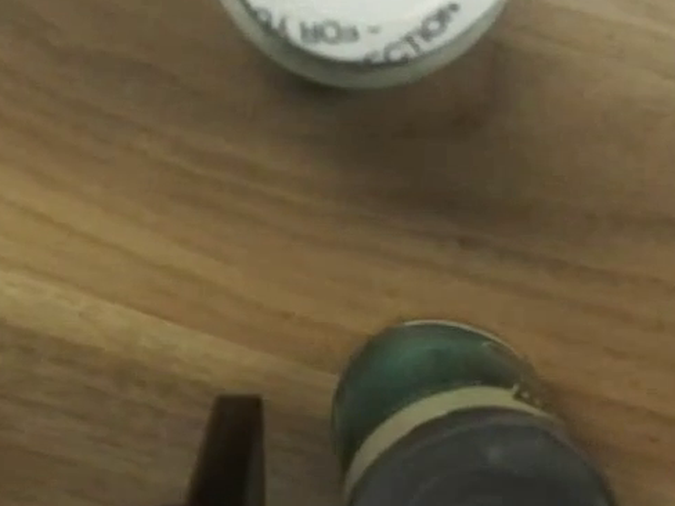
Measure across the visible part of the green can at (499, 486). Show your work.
True size ≈ 4.1 cm
Endpoints: (344, 496), (604, 480)
Size in pixels = √((604 - 344)² + (496 - 480)²) = 260 px
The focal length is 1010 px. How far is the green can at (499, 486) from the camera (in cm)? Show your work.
Distance = focal length × true size / size in pixels = 1010 × 4.1 / 260 = 15.9 cm
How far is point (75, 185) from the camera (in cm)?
20.9
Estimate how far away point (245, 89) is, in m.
0.205
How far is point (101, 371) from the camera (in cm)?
21.8
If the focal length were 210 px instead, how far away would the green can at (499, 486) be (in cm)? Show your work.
Distance = focal length × true size / size in pixels = 210 × 4.1 / 260 = 3.3 cm
